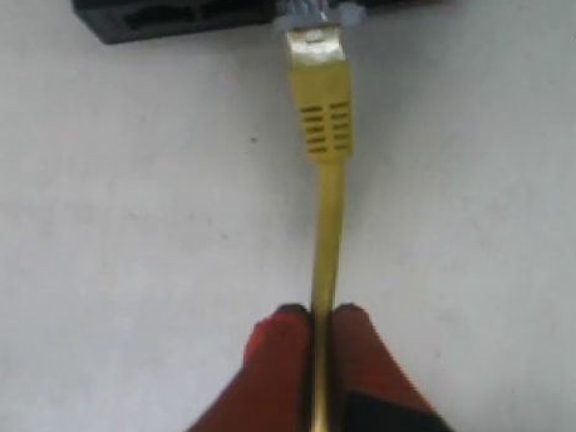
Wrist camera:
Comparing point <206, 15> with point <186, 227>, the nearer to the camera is point <206, 15>.
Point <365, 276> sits 15 centimeters from the camera.
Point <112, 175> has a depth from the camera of 14 centimeters.
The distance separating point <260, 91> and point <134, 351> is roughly 7 centimeters.
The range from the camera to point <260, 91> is 14 centimeters.
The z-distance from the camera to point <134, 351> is 15 centimeters.
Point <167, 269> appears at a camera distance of 15 centimeters.
